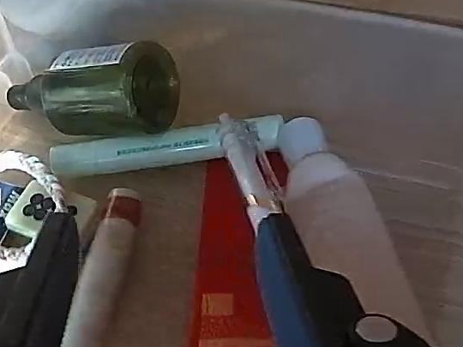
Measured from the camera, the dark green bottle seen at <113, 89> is 22 cm away.
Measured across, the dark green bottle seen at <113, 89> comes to 4 cm.
